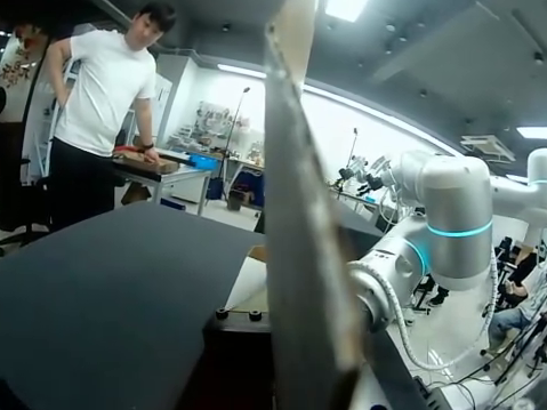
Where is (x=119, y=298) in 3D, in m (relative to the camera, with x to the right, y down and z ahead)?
(-0.231, 0.139, 0.286)

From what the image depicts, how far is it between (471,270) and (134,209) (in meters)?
0.80

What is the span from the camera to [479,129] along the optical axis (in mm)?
3693

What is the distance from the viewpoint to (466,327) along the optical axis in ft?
5.50

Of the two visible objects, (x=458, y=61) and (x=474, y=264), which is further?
(x=458, y=61)

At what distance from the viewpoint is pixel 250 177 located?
4218 mm

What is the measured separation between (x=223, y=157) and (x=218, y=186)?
55.6 centimetres

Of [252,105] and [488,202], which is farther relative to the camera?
[252,105]

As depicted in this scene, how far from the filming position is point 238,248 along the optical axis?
0.61m

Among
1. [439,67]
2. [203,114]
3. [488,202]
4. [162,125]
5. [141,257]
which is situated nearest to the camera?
[488,202]

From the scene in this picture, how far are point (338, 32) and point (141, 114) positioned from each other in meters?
3.37

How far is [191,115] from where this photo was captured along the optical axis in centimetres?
447.7

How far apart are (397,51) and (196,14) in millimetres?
3417

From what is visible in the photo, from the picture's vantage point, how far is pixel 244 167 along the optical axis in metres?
4.27

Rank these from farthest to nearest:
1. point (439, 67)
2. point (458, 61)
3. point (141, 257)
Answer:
point (439, 67) > point (458, 61) > point (141, 257)

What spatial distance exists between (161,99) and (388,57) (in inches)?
149.40

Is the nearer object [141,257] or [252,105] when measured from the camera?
[141,257]

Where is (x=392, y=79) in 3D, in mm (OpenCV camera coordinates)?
(2308, -2473, 3837)

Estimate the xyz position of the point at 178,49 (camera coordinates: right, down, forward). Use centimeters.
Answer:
(-184.6, -297.5, 366.0)

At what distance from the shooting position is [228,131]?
454.6cm

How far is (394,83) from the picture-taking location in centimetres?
397.3

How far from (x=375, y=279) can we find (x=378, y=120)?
5188 millimetres

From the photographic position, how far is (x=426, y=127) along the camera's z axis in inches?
171.63
